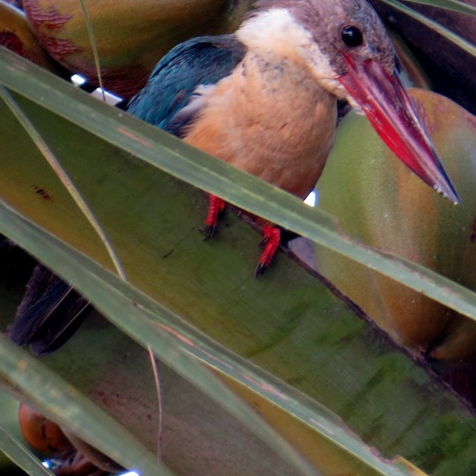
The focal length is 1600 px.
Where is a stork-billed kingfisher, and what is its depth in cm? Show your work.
Pixel: (265, 114)
Endpoints: (7, 331), (381, 27)
Size in the image = √((381 - 7)² + (331 - 27)²) = 482 px
True size ≈ 24.0 cm
Distance = focal length · true size / size in the image = 1600 · 24.0 / 482 = 79.7 cm
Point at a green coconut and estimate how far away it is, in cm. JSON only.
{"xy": [439, 229], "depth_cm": 68.8}
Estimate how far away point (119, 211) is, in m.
0.579
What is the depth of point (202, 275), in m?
0.595
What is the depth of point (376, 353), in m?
0.608
